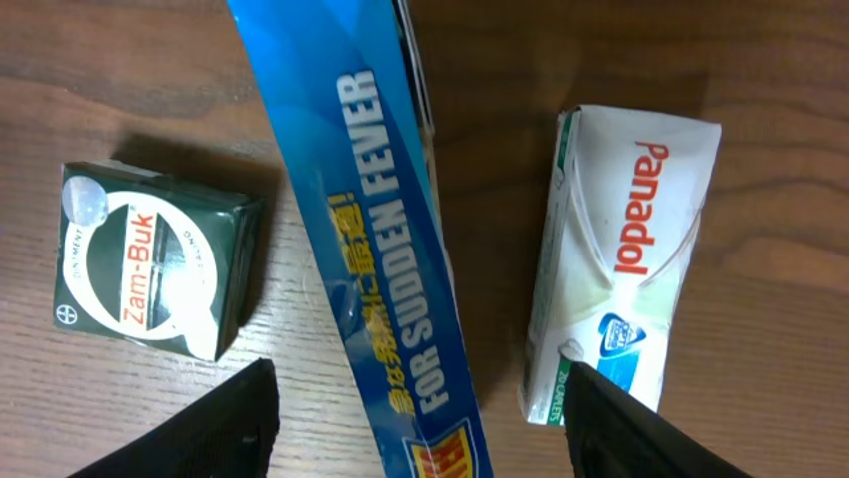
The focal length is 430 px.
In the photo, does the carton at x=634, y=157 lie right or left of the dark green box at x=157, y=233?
right
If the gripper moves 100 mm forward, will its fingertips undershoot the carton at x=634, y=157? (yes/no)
No.
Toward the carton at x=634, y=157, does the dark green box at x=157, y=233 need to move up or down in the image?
up
